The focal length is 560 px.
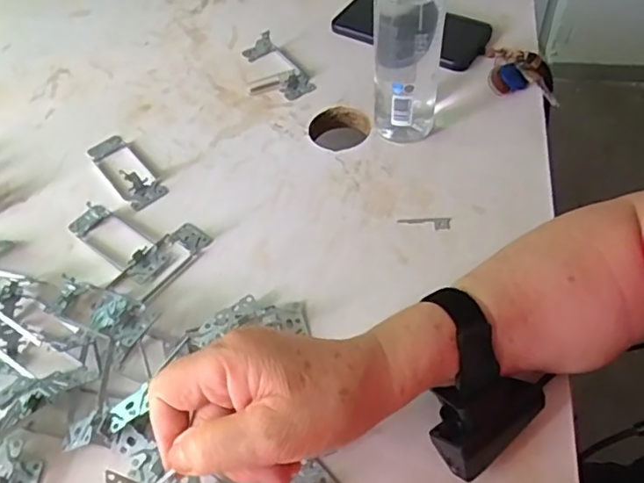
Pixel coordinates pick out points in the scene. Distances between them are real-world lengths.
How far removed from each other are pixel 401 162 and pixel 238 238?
16.0 cm

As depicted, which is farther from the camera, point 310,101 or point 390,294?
point 310,101

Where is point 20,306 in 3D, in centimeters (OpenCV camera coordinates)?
(-24.4, 5.3, 45.2)

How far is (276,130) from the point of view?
1.791ft

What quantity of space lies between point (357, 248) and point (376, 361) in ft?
0.545

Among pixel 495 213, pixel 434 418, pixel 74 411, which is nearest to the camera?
pixel 434 418

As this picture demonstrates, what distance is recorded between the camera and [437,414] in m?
0.352

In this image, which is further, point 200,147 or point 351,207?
point 200,147

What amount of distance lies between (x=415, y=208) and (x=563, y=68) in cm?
120.7

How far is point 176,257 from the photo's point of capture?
469 millimetres

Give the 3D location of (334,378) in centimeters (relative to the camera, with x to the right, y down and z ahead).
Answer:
(0.6, 7.0, 28.4)

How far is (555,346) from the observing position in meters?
0.341

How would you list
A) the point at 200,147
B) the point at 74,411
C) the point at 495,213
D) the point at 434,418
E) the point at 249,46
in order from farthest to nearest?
the point at 249,46, the point at 200,147, the point at 495,213, the point at 74,411, the point at 434,418

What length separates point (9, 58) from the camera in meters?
0.660

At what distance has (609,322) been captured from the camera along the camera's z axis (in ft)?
1.126

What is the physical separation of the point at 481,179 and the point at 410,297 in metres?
0.135

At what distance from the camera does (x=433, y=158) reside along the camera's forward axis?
50.0 centimetres

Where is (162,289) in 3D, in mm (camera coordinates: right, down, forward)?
(-130, 39, 453)

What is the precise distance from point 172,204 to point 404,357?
0.946ft

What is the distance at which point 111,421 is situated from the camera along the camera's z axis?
0.369 metres

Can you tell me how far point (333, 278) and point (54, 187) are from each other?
290mm

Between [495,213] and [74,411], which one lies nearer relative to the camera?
[74,411]

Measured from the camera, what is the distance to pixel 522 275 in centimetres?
34.4
